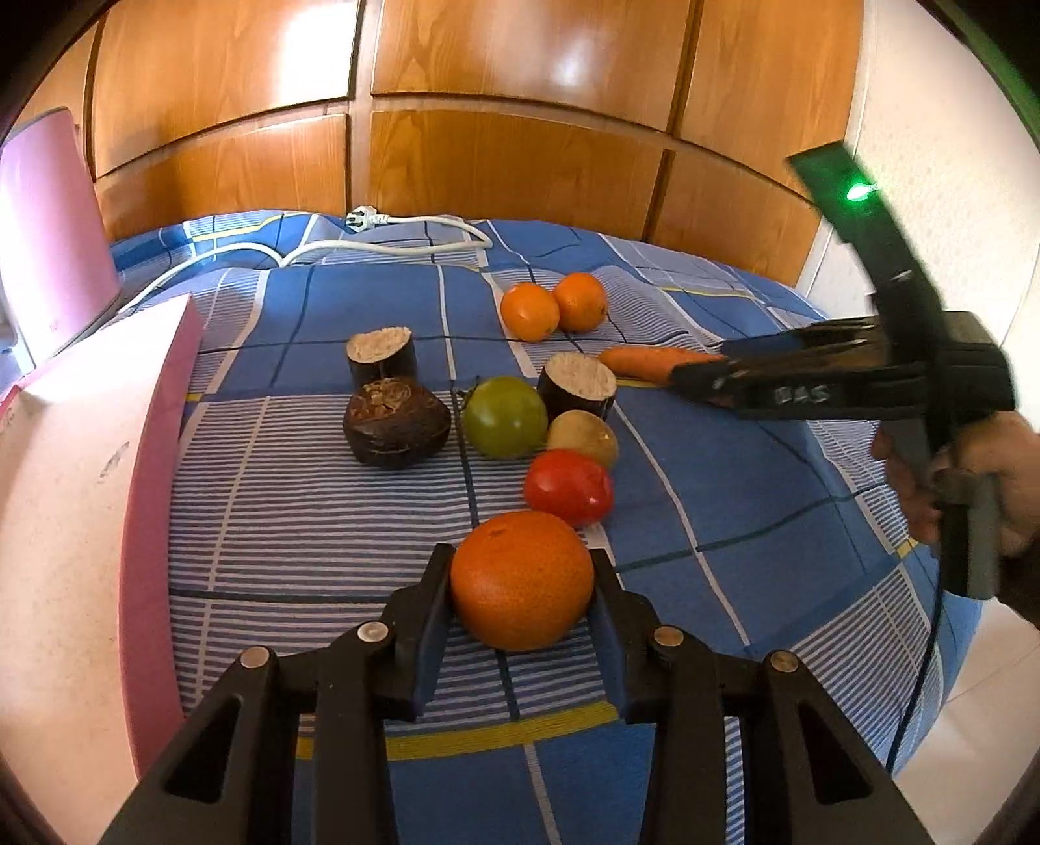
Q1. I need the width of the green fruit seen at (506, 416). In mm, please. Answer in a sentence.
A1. The real-world width of the green fruit seen at (506, 416) is close to 32 mm.

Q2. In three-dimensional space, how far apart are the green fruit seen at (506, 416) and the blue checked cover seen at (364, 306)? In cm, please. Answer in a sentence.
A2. Going straight from the green fruit seen at (506, 416) to the blue checked cover seen at (364, 306) covers 15.3 cm.

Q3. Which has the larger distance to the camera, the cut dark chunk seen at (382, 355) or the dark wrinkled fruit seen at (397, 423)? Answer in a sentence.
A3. Of the cut dark chunk seen at (382, 355) and the dark wrinkled fruit seen at (397, 423), the one with the larger depth is the cut dark chunk.

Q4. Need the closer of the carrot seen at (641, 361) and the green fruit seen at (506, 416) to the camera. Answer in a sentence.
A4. The carrot seen at (641, 361) and the green fruit seen at (506, 416) differ in depth, and the closer of them is the green fruit.

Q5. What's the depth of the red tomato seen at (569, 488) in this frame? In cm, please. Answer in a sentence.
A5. Measured from the camera, the red tomato seen at (569, 488) is 13.0 cm away.

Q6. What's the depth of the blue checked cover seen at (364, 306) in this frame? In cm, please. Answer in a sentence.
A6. The z-distance from the camera to the blue checked cover seen at (364, 306) is 23.4 cm.

